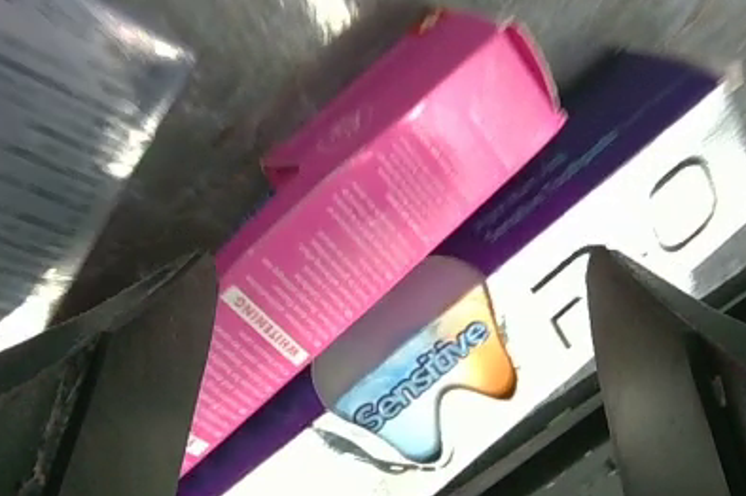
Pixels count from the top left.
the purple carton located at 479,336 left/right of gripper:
Right.
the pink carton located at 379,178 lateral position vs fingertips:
Left by 0.005 m.
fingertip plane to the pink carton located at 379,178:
0.024 m.
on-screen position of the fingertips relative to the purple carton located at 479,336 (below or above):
Above.
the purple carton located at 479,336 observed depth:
0.187 m.
